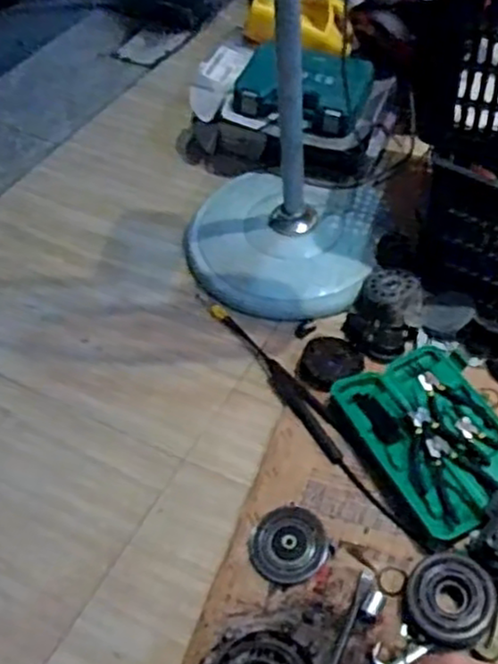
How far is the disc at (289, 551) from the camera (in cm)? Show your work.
Endpoints: (247, 546), (330, 546)
Actual size ~ 11.1 cm
Size in pixels = 330 - 247 = 83 px
Focal length ~ 700 px
Distance from the camera = focal length * actual size / size in pixels = 700 * 11.1 / 83 = 93.6 cm
